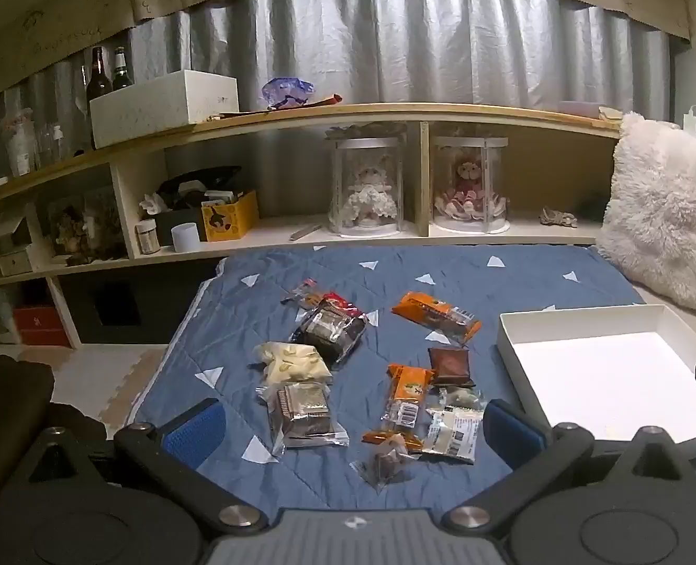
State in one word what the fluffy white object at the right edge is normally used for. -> Cushioning
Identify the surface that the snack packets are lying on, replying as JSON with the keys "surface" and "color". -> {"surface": "quilt", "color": "blue"}
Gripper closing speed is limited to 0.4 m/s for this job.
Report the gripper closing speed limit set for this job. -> 0.4 m/s
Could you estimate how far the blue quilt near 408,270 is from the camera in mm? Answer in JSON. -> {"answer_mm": 721}
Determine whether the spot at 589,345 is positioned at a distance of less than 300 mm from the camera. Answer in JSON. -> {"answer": false}
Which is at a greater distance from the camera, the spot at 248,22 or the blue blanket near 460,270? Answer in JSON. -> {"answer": "spot at 248,22"}
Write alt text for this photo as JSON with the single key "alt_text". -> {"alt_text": "Two dark gripper jaws in front of a bed scattered with small packaged items, with an open white tray to the right and shelves behind."}
